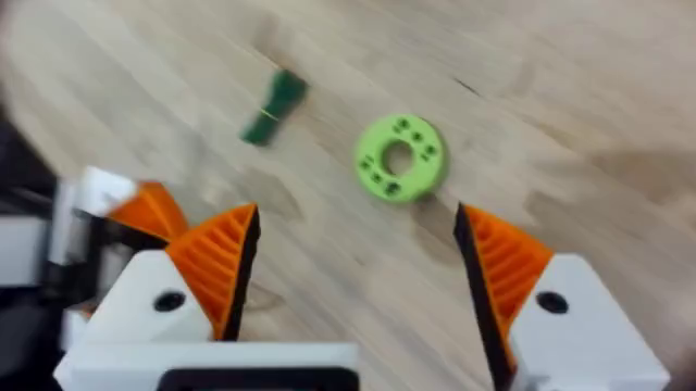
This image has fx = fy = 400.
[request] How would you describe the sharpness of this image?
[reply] Soft and somewhat blurry
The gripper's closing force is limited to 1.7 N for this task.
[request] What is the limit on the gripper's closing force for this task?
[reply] The closing force is limited to 1.7 N.
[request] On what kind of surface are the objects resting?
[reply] A light, wood-grained surface
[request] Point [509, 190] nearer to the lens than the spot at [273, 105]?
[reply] yes
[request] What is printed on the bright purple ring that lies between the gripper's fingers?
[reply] The ring is lime green rather than purple, and it bears dark spots or markings.
